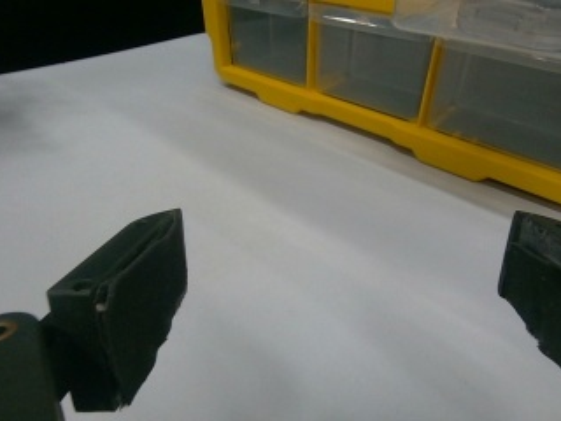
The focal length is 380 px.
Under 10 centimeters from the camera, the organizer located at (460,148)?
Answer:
no
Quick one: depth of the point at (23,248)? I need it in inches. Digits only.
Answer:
9.6
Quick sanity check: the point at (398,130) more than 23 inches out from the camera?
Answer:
no
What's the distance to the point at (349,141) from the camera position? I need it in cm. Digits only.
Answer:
35.3
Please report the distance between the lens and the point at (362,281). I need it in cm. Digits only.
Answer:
21.8
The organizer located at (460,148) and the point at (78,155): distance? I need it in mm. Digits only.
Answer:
316
